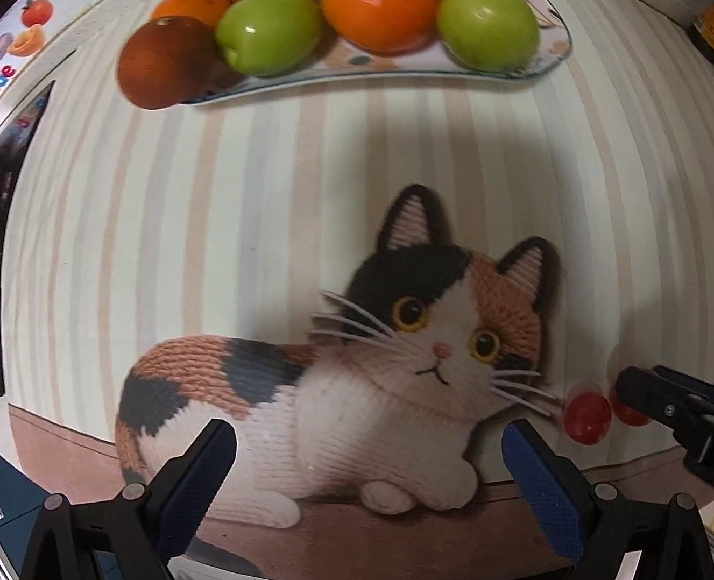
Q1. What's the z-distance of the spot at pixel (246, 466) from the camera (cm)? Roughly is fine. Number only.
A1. 15

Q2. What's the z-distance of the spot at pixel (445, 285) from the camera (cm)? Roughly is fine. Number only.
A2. 15

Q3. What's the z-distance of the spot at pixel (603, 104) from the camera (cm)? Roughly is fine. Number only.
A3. 15

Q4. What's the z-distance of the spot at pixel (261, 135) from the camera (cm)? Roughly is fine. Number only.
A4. 17

